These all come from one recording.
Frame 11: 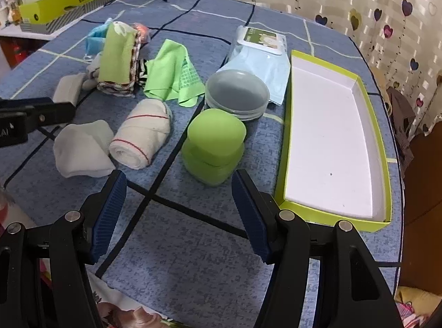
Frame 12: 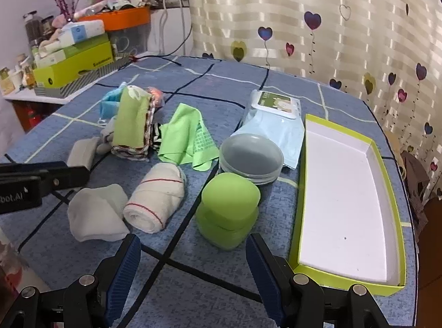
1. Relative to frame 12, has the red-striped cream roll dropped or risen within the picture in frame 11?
Risen
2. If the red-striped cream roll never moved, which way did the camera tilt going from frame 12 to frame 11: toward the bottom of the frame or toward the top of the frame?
Toward the bottom of the frame
